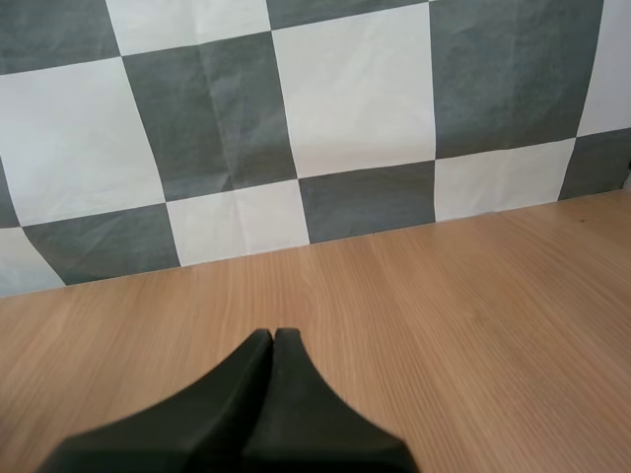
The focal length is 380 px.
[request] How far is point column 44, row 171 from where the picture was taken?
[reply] Approx. 16.3 inches.
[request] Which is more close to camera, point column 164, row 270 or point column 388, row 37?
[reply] Point column 388, row 37.
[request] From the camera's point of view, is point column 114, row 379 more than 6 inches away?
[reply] Yes.
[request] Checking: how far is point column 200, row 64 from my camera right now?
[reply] Approx. 15.2 inches.
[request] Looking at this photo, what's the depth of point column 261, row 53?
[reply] Approx. 15.1 inches.
